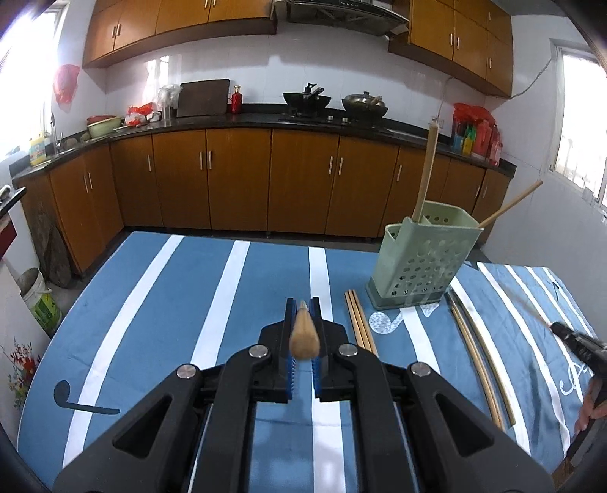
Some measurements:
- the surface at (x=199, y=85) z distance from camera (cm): 136
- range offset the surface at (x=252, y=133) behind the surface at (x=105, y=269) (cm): 88
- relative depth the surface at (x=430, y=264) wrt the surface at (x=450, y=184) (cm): -111
